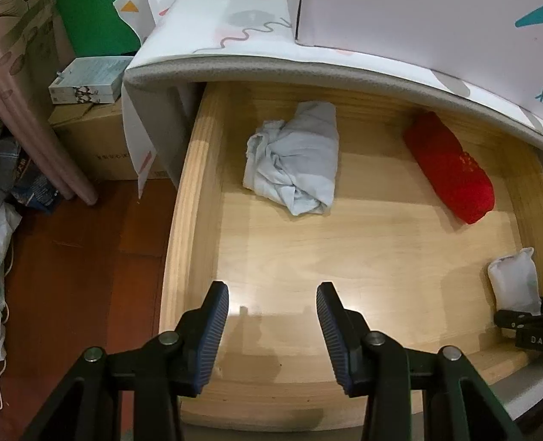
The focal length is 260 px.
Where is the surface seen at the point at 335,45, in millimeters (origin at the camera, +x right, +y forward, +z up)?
(38, 125, 102)

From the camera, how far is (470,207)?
216mm

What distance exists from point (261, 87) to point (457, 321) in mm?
321

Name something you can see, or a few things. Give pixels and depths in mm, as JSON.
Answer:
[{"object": "cardboard box", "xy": [101, 145], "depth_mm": 465}, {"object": "patterned cloth", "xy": [233, 0], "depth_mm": 153}, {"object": "wooden drawer", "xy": [186, 196], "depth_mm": 160}]

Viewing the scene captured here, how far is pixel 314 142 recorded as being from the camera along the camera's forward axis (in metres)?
0.22

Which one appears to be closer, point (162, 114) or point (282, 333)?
point (162, 114)

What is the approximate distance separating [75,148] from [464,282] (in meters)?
0.73

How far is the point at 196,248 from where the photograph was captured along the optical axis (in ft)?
0.52

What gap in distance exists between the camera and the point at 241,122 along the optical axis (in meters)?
0.28

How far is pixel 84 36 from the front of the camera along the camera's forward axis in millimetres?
373

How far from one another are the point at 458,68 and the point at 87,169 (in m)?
0.73

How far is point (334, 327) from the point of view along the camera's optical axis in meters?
0.09

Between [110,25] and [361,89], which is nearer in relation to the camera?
[361,89]

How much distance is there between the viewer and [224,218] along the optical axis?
0.23 m

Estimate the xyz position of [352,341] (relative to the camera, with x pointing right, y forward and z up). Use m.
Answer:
(0.026, 0.076, -0.039)

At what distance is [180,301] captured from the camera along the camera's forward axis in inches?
5.37

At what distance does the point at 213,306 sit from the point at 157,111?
13.5 cm

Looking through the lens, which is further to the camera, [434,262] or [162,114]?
[434,262]
